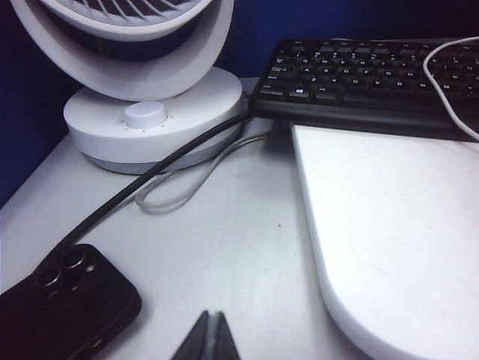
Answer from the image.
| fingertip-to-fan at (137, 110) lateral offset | 0.103 metres to the left. |
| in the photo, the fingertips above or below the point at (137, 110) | Below. |
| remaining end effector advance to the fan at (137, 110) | 0.269 metres. |
